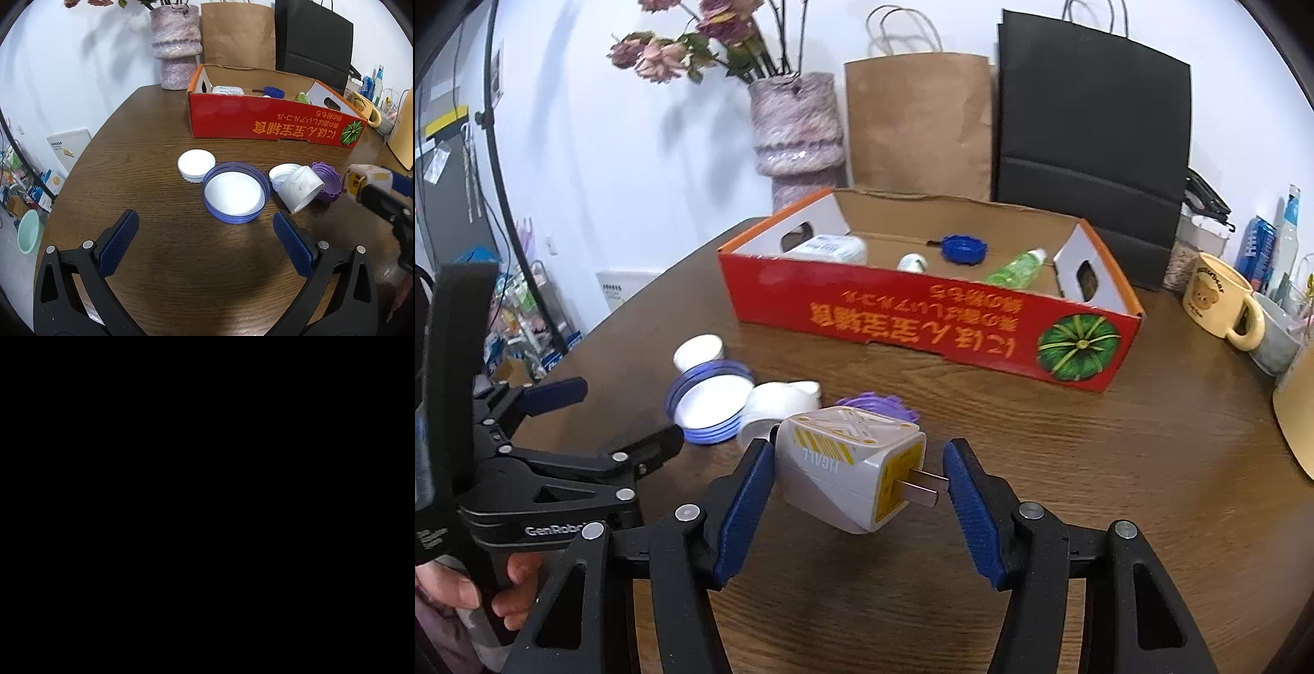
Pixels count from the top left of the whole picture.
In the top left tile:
camera depth of the white cap seen at (x=302, y=188) - 117 mm
the spot at (x=162, y=184) distance to camera - 173 mm
the spot at (x=245, y=130) behind the spot at (x=299, y=216) (depth) - 77 mm
